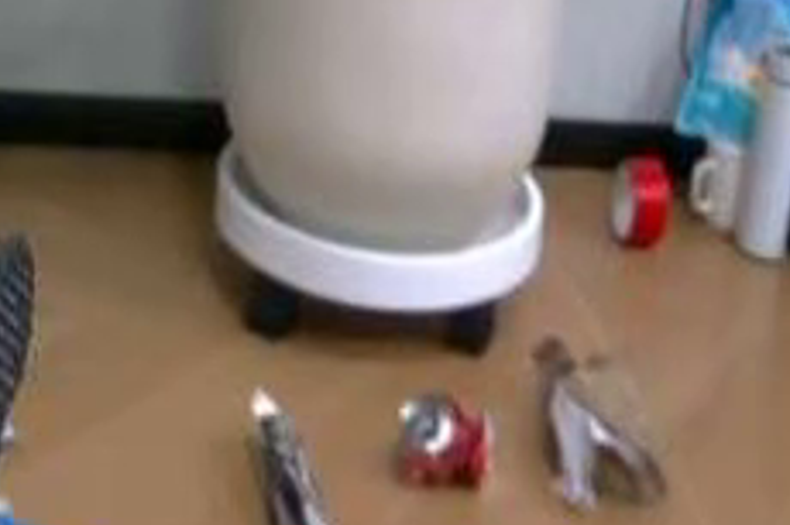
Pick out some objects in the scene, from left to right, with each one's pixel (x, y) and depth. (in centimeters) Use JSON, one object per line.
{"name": "crushed red can", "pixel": [444, 444], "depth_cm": 102.3}
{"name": "red tape roll", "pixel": [644, 187], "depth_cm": 151.0}

